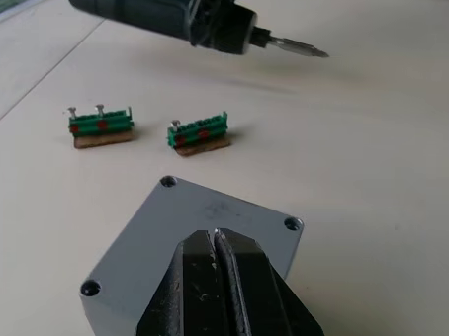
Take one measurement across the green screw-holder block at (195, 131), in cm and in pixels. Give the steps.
Actual size: about 4.7 cm
Edge pixels: (167, 140), (227, 123)
Size in pixels = sqrt((227 - 167)^2 + (140 - 123)^2) = 62 px
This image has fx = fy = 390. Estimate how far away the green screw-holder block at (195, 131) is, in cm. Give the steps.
Distance = focal length * actual size / size in pixels = 390 * 4.7 / 62 = 29.6 cm
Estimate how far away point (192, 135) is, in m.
0.282
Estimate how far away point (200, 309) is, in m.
0.064
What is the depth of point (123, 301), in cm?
14.9
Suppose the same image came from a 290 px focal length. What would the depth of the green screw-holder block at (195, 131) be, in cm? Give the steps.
Distance = focal length * actual size / size in pixels = 290 * 4.7 / 62 = 22.0 cm
